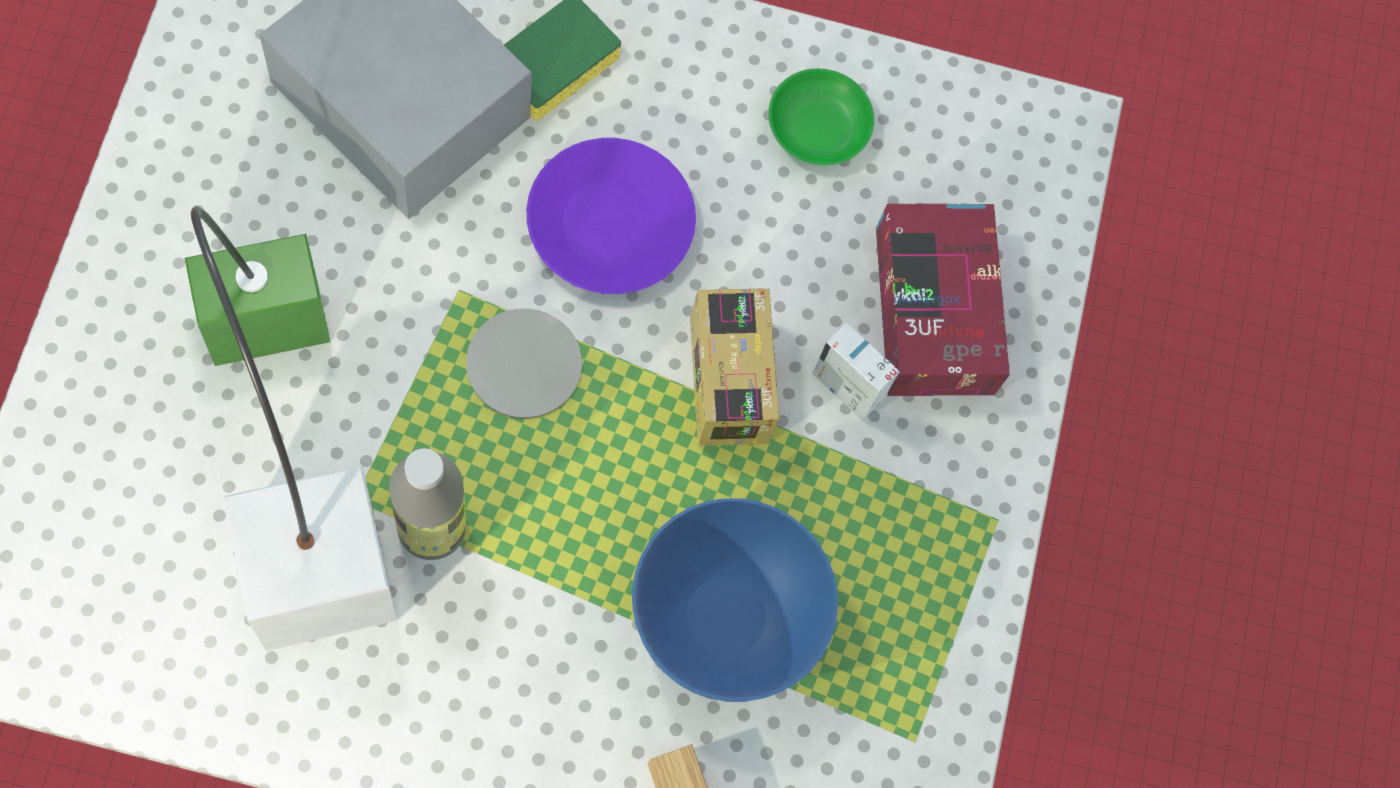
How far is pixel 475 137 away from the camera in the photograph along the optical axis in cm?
178.5

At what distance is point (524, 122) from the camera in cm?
185.4

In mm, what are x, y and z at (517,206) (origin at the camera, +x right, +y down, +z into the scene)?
(-170, -175, 1828)

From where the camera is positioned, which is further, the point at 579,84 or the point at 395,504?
the point at 579,84

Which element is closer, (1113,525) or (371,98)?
(371,98)

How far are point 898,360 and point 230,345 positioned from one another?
58.8cm

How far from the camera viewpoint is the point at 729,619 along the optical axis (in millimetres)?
1720

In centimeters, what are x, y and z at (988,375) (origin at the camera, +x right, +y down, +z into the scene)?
(25.8, -1.7, 175.7)

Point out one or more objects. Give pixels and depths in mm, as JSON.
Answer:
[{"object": "sponge", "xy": [563, 53], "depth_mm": 1846}]

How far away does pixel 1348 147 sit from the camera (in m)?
2.857

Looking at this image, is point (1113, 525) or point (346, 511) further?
point (1113, 525)

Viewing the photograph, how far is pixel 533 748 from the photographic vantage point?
65.86 inches

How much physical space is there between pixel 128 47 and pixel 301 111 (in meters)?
1.006

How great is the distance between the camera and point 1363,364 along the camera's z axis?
2750 millimetres

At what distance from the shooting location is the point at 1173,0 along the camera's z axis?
9.535 feet

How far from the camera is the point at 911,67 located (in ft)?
6.278

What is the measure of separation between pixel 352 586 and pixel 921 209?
24.58 inches

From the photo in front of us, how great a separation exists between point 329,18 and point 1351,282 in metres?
1.632
